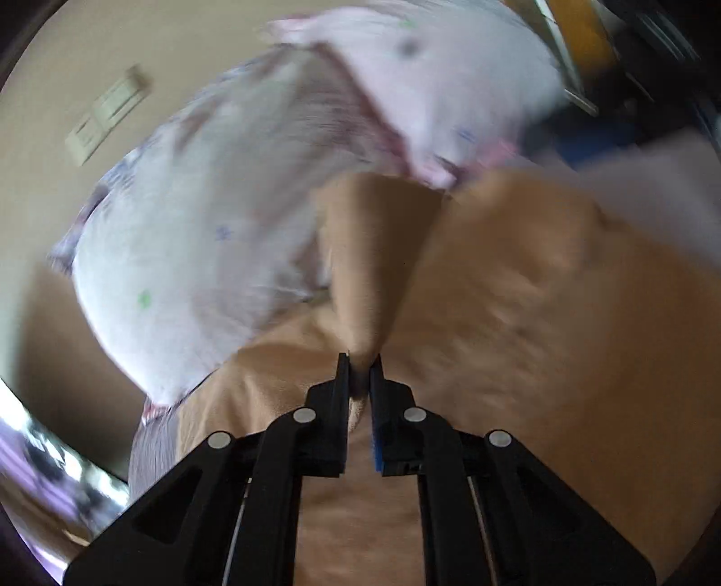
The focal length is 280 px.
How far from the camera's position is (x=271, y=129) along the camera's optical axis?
0.258m

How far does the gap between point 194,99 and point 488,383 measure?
0.418 meters

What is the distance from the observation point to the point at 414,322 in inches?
7.92

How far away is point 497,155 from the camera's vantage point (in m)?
0.344

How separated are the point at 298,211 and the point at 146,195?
0.202m

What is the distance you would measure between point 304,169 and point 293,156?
0.067 ft

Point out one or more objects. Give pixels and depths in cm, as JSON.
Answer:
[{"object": "tan garment", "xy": [518, 316], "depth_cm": 16.2}]

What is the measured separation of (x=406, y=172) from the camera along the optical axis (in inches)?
12.73

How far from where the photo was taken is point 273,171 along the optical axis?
269 mm

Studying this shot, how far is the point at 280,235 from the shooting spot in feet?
0.955

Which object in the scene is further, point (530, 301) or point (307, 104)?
point (307, 104)

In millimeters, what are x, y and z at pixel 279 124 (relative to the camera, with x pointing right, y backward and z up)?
(-89, -259, 191)

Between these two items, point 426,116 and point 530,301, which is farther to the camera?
point 426,116

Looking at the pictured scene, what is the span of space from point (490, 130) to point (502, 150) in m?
0.044

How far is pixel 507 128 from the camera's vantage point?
0.314 meters

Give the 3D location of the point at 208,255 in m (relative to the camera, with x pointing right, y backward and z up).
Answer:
(-0.168, -0.275, 0.044)

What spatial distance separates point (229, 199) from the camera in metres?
0.264

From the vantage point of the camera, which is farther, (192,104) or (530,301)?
(192,104)
